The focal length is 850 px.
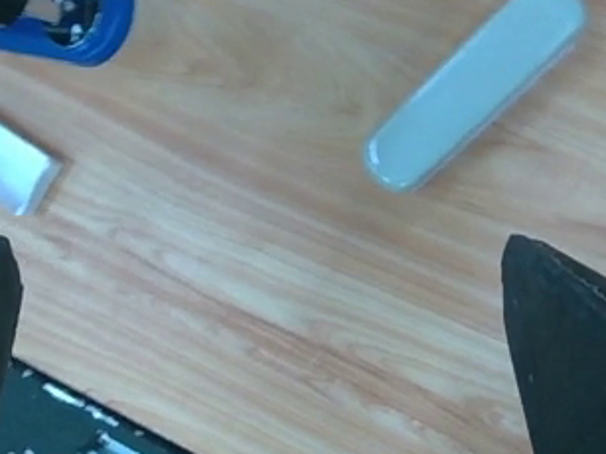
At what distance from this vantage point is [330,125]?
37.8cm

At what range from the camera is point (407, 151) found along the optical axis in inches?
13.16

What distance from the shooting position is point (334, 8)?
376 mm

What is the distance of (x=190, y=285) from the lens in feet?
1.281

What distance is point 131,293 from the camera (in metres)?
0.395

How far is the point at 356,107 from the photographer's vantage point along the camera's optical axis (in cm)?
37.6

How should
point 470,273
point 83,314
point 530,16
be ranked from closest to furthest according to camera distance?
1. point 530,16
2. point 470,273
3. point 83,314

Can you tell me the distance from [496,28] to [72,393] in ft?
0.824

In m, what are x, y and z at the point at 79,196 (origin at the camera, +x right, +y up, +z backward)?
(-0.106, 0.015, -0.397)

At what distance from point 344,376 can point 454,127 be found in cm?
12.3

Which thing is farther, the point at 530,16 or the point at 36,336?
the point at 36,336

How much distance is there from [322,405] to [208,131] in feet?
0.436

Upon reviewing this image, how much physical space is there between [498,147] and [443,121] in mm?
49

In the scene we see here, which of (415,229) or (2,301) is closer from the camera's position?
(2,301)

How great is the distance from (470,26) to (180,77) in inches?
5.24

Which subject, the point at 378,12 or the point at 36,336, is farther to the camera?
the point at 36,336

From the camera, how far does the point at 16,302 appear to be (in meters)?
0.145

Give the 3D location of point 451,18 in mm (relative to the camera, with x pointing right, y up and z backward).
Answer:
(65, 92, -369)

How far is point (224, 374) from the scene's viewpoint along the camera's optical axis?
389 mm

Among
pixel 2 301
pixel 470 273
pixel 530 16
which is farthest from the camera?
pixel 470 273

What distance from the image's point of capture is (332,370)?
0.382 m

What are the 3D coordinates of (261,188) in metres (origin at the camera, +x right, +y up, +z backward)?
(-0.019, 0.018, -0.384)

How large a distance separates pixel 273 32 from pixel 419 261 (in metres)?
0.122
